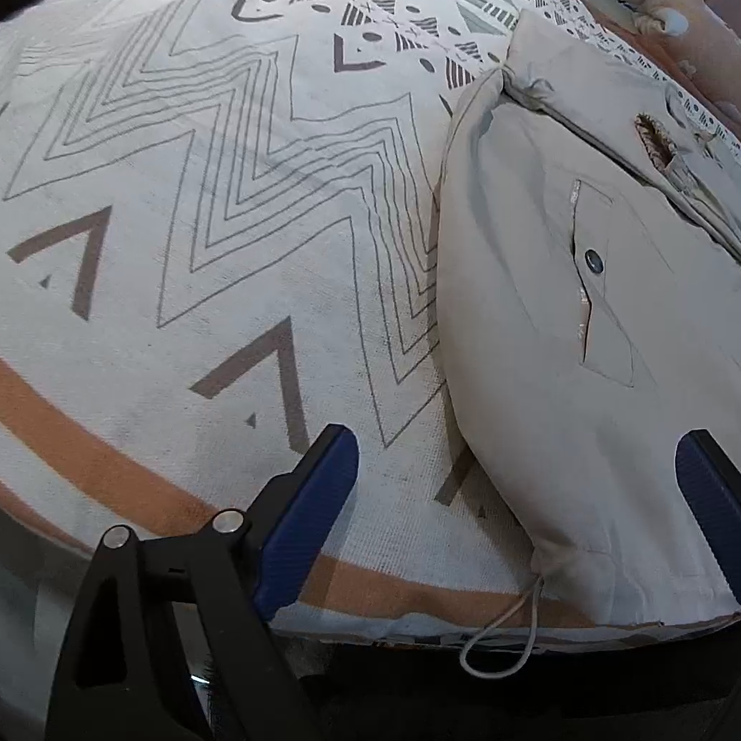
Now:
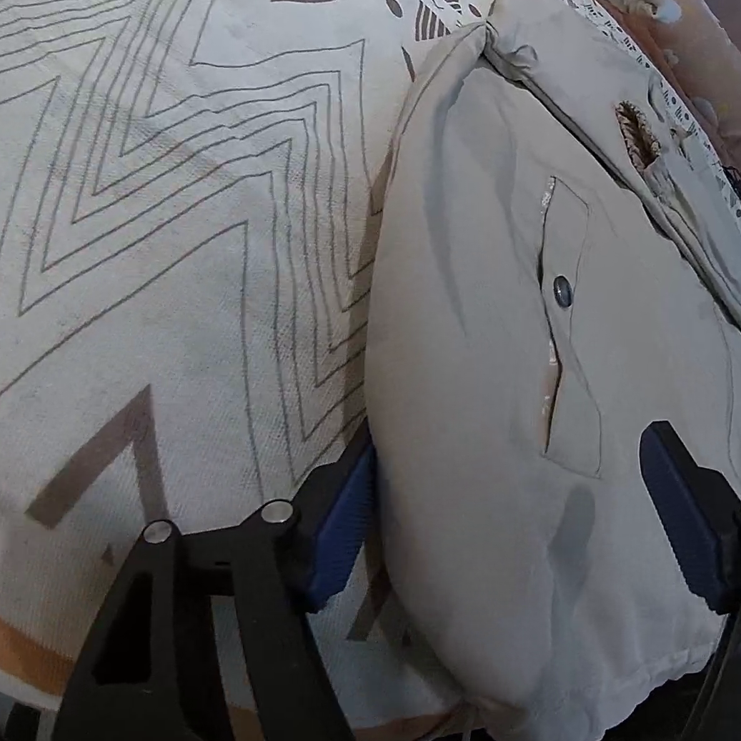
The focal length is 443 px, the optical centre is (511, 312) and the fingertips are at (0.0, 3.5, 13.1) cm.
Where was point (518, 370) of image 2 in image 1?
[556, 308]
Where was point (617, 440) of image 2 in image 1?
[652, 373]
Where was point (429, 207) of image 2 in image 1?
[473, 205]
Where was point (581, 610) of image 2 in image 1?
[630, 495]
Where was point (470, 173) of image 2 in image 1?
[506, 181]
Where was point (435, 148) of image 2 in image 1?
[473, 164]
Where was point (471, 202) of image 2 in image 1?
[509, 198]
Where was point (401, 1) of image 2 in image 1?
[432, 60]
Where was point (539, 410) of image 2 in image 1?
[576, 334]
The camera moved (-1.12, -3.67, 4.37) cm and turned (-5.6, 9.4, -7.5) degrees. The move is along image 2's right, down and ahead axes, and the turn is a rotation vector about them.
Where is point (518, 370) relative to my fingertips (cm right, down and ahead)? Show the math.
Match in image 1: (556, 308)
Lens distortion: small
Without the rotation = (556, 308) rotated by (5.6, -9.4, 7.5) degrees = (486, 266)
Disparity in y = 266 − 370 = -104 px
Pixels from centre = 266 − 312 = -46 px
Depth = (focal length × move down − pixels from centre × move ahead) ÷ disparity = (443 × (-3.67) − (-46) × 4.37) ÷ (-104) = (-1625.81 − (-201.02)) ÷ (-104) = -1424.79 ÷ (-104) = 13.7 cm
Right of the camera = (x − centre x) × depth ÷ focal length = (518 − 511) × 13.7 ÷ 443 = 0.2 cm
Down from the camera = (y − centre y) × depth ÷ focal length = (370 − 312) × 13.7 ÷ 443 = 1.8 cm
Offset = (right, down, depth) − fingertips = (0.2, 1.8, 13.7) − (0.0, 3.5, 13.1) = (0.2, -1.7, 0.6) cm
Between the fingers? maybe
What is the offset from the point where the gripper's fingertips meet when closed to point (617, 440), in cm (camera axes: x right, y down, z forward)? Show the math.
Match in image 1: (652, 373)
Lens distortion: small
Without the rotation = (652, 373) rotated by (5.6, -9.4, 7.5) degrees = (569, 340)
Disparity in y = 340 − 440 = -100 px
Pixels from centre = 340 − 312 = 28 px
Depth = (focal length × move down − pixels from centre × move ahead) ÷ disparity = (443 × (-3.67) − 28 × 4.37) ÷ (-100) = (-1625.81 − 122.36) ÷ (-100) = -1748.17 ÷ (-100) = 17.5 cm
Right of the camera ≈ 4.4 cm
Down from the camera ≈ 5.3 cm
Offset = (right, down, depth) − fingertips = (4.4, 5.3, 17.5) − (0.0, 3.5, 13.1) = (4.4, 1.8, 4.4) cm
Between the fingers? no
